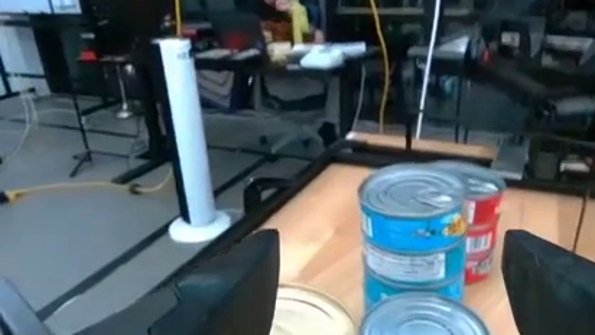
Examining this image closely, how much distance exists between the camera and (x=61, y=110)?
4.07 m

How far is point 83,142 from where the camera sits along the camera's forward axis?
338.0cm

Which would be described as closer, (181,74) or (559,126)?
(559,126)

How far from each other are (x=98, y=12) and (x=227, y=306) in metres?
2.66

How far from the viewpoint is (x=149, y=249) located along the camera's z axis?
215.0 cm

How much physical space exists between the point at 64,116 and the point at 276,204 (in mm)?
3767

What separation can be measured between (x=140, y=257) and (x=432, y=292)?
1937mm

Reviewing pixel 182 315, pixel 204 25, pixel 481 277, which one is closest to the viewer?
pixel 182 315

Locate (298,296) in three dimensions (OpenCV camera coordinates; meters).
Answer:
(0.001, 0.068, 0.248)

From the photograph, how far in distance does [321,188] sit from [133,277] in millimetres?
1454

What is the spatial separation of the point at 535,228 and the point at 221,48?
2208 mm

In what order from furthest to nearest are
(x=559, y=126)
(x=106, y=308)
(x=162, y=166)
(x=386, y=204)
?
1. (x=162, y=166)
2. (x=106, y=308)
3. (x=559, y=126)
4. (x=386, y=204)

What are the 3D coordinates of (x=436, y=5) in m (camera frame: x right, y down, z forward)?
(0.310, -0.361, 1.011)

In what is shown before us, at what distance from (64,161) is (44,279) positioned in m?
1.32

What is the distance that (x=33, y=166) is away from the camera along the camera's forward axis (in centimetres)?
300.9

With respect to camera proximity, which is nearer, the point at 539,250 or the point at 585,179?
the point at 539,250

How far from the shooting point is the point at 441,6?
101.3cm

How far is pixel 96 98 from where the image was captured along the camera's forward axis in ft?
13.36

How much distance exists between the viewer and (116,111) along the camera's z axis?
403.4cm

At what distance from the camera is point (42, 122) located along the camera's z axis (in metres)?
3.82

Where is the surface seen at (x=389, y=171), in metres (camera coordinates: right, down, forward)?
(0.077, 0.003, 0.384)

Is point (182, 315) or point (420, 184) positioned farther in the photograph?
point (420, 184)

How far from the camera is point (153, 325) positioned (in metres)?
0.06
